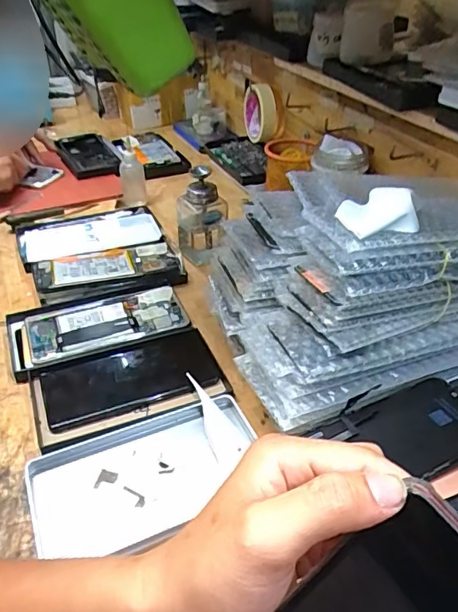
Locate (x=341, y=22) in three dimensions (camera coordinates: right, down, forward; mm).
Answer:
(126, -318, 548)

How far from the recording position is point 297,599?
0.730ft

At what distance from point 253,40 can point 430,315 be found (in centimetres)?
52.9

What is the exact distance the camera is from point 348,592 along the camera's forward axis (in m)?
0.212

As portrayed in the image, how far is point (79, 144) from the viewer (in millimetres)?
942

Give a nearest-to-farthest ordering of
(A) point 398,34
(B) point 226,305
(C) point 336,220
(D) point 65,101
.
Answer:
(C) point 336,220
(B) point 226,305
(A) point 398,34
(D) point 65,101

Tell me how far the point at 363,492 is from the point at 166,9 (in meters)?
0.299

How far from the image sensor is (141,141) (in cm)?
94.9

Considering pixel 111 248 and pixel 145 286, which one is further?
pixel 111 248

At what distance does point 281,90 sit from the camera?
2.624ft

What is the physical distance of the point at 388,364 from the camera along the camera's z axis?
1.228 ft

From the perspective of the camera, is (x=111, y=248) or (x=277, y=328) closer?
(x=277, y=328)

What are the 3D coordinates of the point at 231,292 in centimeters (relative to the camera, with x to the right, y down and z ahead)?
(0.3, -1.3, 46.5)

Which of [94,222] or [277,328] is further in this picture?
[94,222]

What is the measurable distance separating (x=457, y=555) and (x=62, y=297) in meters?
0.466

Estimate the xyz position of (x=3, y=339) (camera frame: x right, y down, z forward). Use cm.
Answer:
(-23.8, 3.5, 51.6)

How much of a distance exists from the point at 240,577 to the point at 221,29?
2.717 feet

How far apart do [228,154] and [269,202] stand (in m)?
0.428

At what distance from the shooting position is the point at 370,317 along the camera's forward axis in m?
0.372

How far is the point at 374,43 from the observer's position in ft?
1.735

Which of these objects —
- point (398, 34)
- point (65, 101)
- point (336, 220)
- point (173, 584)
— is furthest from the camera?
point (65, 101)

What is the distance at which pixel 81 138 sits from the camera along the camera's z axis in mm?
939

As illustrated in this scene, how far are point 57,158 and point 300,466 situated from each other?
2.631 ft
